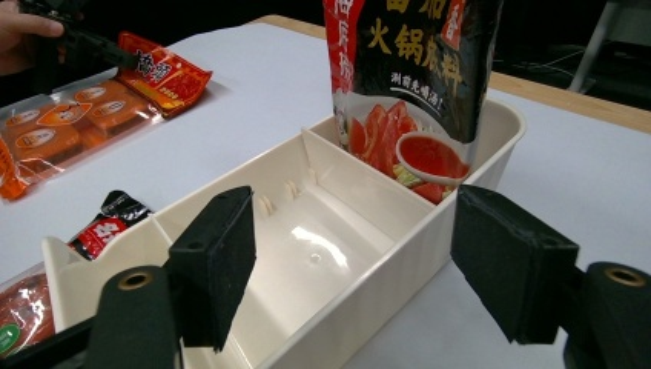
Along the viewing direction, how far away is the box seen at 361,308 (m)?
=> Approx. 0.140 m
From the camera, how far is the spot at 191,53 (m)?
=> Approx. 0.556 m
Tell me the distance from the camera to the spot at 85,140. Give it in m.
=> Approx. 0.374 m
Depth estimate for the spot at 23,231, please. Give it in m.
=> Approx. 0.296 m
Distance of the spot at 126,71 from the lens (m)?
=> Approx. 0.491 m
